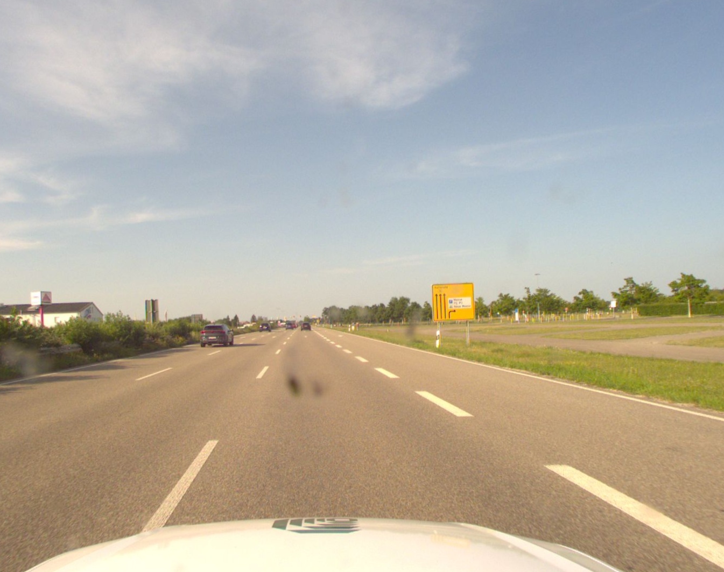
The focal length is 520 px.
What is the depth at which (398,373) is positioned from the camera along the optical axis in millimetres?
15627

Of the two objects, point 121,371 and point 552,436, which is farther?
point 121,371

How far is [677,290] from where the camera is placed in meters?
75.0

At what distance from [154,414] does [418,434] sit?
4667 mm

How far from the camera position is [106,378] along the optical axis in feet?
49.2

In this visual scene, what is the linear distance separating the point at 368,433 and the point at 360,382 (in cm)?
612

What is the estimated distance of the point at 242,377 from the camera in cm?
1481

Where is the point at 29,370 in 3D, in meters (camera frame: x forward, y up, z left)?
(15.94, -2.74, 10.98)

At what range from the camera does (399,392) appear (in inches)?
449

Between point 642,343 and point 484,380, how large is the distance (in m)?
27.7

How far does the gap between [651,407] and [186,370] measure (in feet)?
44.5

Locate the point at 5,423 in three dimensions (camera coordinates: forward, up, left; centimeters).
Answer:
(772, -219, 576)

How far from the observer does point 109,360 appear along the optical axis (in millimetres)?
22675

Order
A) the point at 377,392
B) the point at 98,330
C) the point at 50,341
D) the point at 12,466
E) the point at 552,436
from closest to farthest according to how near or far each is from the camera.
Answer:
the point at 12,466
the point at 552,436
the point at 377,392
the point at 50,341
the point at 98,330

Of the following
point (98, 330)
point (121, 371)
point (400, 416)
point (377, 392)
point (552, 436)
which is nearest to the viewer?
point (552, 436)

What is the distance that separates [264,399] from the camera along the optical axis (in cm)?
1040

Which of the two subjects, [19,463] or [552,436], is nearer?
[19,463]

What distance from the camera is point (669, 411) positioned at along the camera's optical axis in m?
8.94

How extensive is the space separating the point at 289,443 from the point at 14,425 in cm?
474

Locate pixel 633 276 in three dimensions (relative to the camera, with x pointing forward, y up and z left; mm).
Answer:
(82413, 1045, -39607)

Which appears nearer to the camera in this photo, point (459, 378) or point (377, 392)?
point (377, 392)

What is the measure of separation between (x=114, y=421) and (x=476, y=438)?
564 centimetres

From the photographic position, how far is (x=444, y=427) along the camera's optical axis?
302 inches
